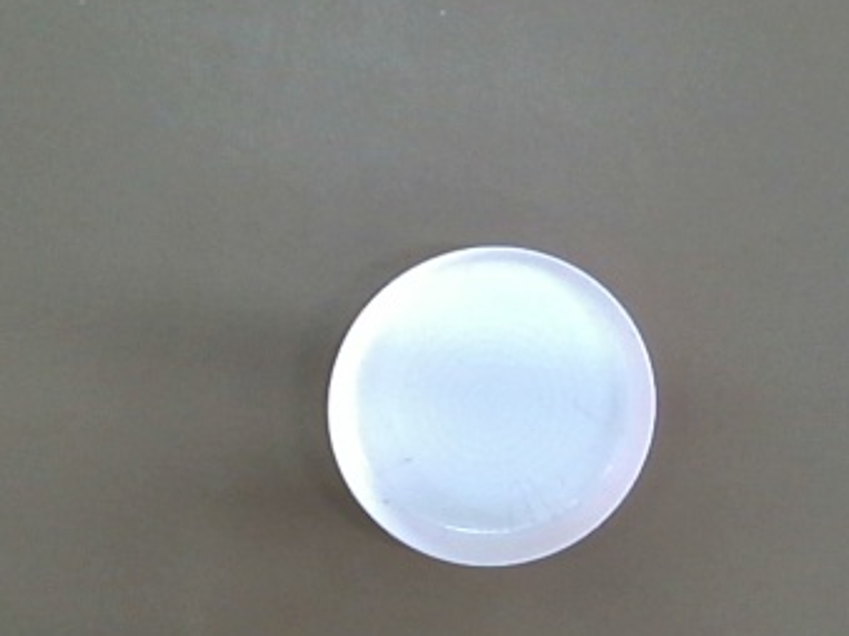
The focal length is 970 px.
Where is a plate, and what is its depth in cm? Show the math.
Position in the image: (489, 399)
Endpoints: (329, 406), (654, 406)
Size in the image = 654 - 329 = 325 px
Real size ≈ 18.7 cm
Distance from the camera = focal length × real size / size in the image = 970 × 18.7 / 325 = 55.8 cm
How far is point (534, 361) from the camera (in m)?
0.561
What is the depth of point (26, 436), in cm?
56.3
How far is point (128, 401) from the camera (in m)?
0.562
